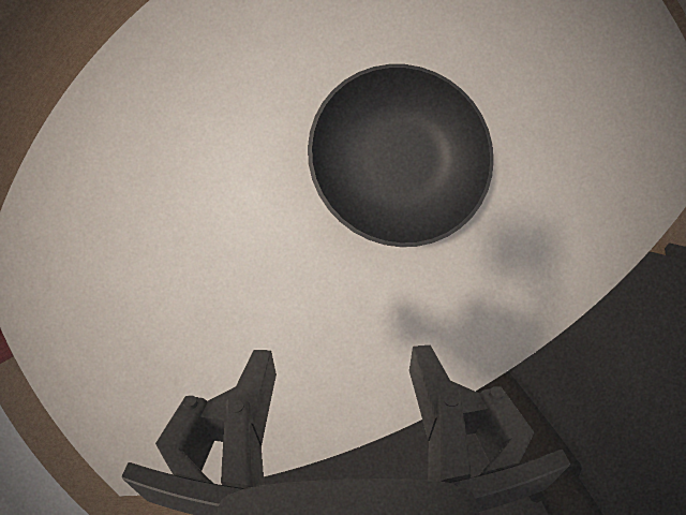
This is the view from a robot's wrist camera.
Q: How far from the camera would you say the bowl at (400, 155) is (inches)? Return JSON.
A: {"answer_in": 8.6}
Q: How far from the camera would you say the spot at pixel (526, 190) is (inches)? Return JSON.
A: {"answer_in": 8.7}
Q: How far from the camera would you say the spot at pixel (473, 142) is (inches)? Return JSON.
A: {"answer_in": 7.7}
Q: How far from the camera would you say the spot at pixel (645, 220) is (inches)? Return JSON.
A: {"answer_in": 8.4}
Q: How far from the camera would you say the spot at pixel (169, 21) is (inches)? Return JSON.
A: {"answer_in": 8.0}
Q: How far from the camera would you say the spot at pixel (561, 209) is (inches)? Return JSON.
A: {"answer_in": 8.7}
